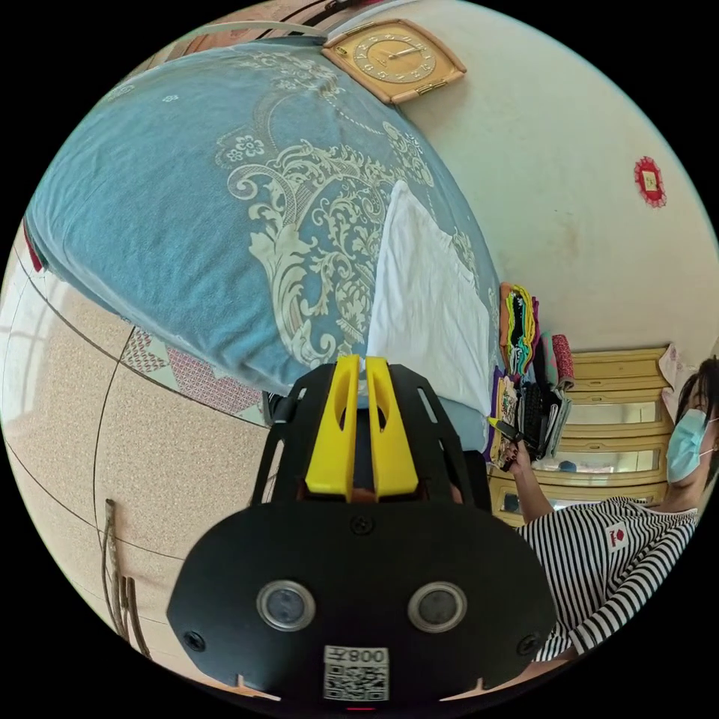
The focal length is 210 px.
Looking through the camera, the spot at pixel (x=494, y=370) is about 935 mm away.
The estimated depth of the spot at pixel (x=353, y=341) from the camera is 284 mm.
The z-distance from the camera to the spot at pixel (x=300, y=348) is 234 mm.
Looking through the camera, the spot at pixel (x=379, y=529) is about 46 mm away.
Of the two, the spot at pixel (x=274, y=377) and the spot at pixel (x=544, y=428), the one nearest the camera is the spot at pixel (x=274, y=377).
